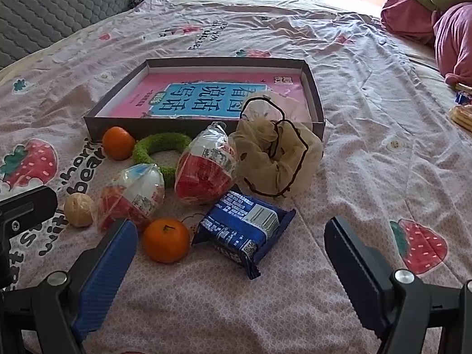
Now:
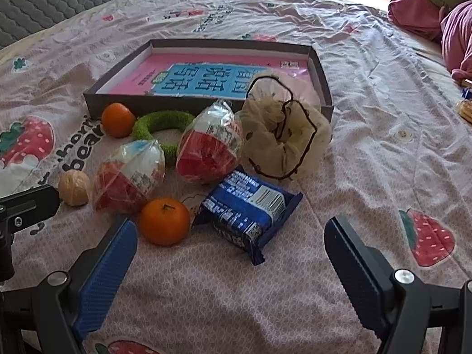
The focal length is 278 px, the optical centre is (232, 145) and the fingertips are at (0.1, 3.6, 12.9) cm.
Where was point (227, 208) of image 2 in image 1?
[224, 226]
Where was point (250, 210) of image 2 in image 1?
[245, 228]
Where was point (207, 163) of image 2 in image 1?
[203, 185]
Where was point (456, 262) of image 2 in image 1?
[449, 269]
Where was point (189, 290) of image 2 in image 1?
[190, 304]
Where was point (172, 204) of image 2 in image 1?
[173, 224]
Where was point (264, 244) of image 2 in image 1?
[259, 260]
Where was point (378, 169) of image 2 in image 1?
[369, 182]
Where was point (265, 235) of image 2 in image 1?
[260, 251]
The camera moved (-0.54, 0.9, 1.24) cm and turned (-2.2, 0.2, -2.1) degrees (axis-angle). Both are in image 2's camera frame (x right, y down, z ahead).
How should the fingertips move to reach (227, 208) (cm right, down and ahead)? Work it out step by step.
Same point in image 1: (224, 226)
Lens distortion: small
Without the rotation = (224, 226) rotated by (2.2, -0.2, 2.1) degrees = (220, 214)
Parallax in x = 220 - 227 = -7 px, too small to triangulate
Depth by eye ≈ 19.7 cm
Right of the camera = (x - centre x) * depth / focal length = (227 - 232) * 19.7 / 278 = -0.4 cm
Down from the camera = (y - centre y) * depth / focal length = (208 - 145) * 19.7 / 278 = 4.5 cm
Offset = (right, down, depth) - fingertips = (-0.4, 4.5, 19.7) - (0.1, 3.6, 12.9) = (-0.5, 0.9, 6.8) cm
Between the fingers? no
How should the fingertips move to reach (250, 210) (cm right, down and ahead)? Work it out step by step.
Same point in image 1: (245, 228)
Lens distortion: small
Without the rotation = (245, 228) rotated by (2.2, -0.2, 2.1) degrees = (241, 217)
Parallax in x = 241 - 250 = -9 px, too small to triangulate
Depth by eye ≈ 19.4 cm
Right of the camera = (x - centre x) * depth / focal length = (250 - 232) * 19.4 / 278 = 1.3 cm
Down from the camera = (y - centre y) * depth / focal length = (210 - 145) * 19.4 / 278 = 4.5 cm
Offset = (right, down, depth) - fingertips = (1.3, 4.5, 19.4) - (0.1, 3.6, 12.9) = (1.2, 0.9, 6.5) cm
Between the fingers? no
